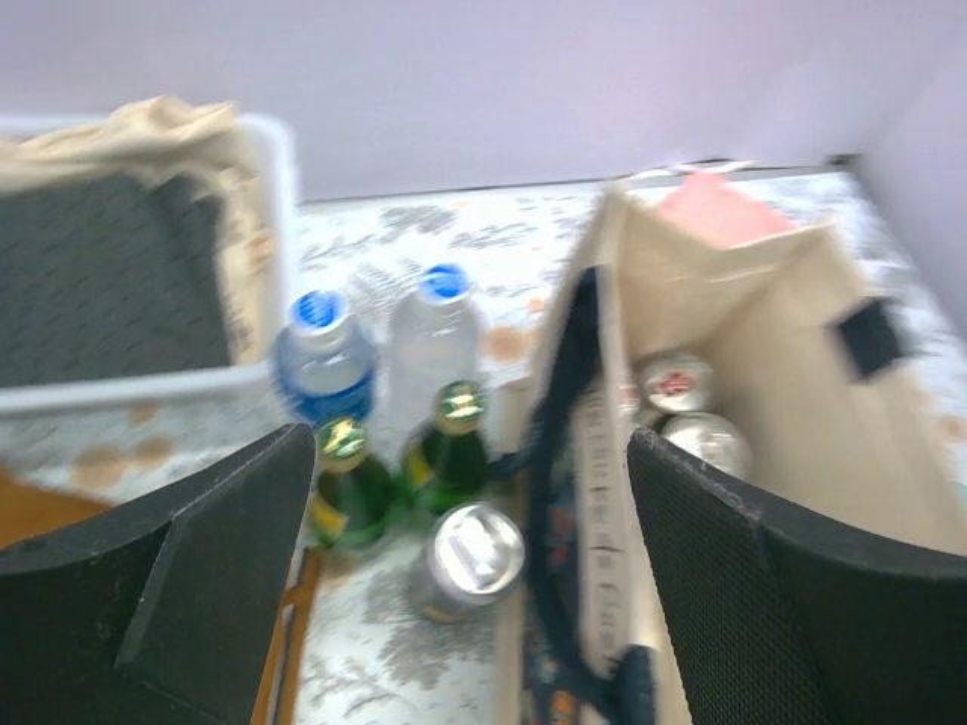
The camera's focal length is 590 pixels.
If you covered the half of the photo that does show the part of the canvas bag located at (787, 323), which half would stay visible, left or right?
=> left
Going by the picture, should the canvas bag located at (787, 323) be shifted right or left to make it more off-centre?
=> right
